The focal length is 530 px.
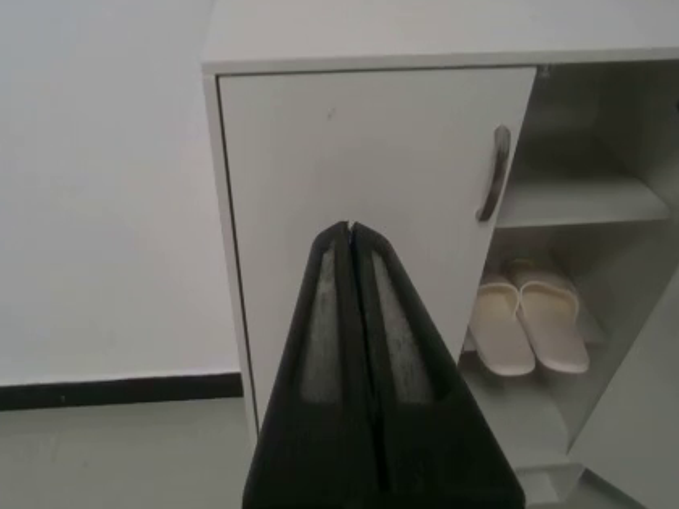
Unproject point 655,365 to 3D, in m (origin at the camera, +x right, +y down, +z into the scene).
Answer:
(0.343, 0.122, 0.600)

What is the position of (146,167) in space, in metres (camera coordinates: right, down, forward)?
(-0.239, -0.107, 0.646)

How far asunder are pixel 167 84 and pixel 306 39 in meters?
0.282

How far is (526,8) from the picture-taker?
0.440 metres

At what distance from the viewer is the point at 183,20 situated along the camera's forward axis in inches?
21.67

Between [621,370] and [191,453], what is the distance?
642mm

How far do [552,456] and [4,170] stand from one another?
31.81 inches

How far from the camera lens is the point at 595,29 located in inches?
15.59

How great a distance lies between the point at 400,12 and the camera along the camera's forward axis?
425 mm

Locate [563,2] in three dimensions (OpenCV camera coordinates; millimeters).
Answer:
(187, -212, 463)

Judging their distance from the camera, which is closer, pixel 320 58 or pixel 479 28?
pixel 320 58

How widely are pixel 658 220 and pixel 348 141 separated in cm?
37.5

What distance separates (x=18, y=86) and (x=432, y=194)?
1.541 ft

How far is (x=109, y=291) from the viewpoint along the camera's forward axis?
76.3 cm

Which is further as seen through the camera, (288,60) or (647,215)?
(647,215)

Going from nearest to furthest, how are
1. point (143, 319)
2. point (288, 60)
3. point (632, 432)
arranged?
point (288, 60) → point (632, 432) → point (143, 319)

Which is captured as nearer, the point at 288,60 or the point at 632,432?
the point at 288,60

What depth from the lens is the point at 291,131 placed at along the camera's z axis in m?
0.365

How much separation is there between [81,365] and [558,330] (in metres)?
0.721

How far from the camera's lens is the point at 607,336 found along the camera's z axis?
2.181 feet

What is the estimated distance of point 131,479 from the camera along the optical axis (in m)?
0.821

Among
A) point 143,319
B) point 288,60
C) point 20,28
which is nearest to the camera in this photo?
point 288,60

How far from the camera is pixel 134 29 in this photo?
55.0cm
